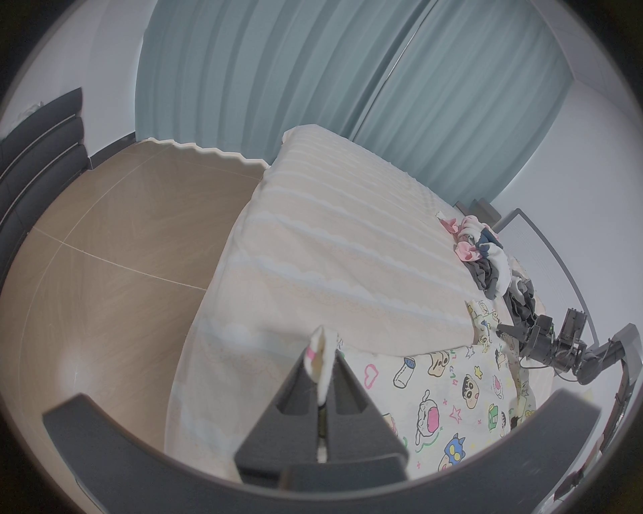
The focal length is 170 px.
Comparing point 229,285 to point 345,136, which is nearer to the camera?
point 229,285

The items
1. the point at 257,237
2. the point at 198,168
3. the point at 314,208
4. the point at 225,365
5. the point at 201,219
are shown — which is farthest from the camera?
the point at 198,168

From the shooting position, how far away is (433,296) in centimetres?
25.1

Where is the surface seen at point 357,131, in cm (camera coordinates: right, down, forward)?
(24.1, -83.1, 97.9)

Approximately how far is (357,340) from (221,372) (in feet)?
0.40

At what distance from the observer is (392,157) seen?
113.0 cm

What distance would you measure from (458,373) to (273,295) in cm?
23.2

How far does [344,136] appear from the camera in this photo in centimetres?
103.3

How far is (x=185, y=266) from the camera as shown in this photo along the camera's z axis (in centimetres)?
52.2

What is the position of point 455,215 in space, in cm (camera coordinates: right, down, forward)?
(84.4, -26.3, 90.7)

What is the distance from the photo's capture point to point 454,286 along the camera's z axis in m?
0.31

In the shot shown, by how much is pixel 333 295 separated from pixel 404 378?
10.6 cm

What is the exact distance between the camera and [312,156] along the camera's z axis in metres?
0.43

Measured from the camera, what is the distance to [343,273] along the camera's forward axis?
8.07 inches

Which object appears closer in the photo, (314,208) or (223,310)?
(223,310)

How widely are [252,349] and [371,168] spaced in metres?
0.68

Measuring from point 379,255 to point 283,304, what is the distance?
168mm

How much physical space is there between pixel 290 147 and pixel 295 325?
0.50 meters

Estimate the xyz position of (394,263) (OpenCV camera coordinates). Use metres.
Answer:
(0.117, 0.010, 0.262)

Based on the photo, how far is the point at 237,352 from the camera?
0.11 metres

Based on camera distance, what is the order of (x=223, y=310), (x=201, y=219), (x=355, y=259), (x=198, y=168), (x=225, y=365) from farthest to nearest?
1. (x=198, y=168)
2. (x=201, y=219)
3. (x=355, y=259)
4. (x=223, y=310)
5. (x=225, y=365)

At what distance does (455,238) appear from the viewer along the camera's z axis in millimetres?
538
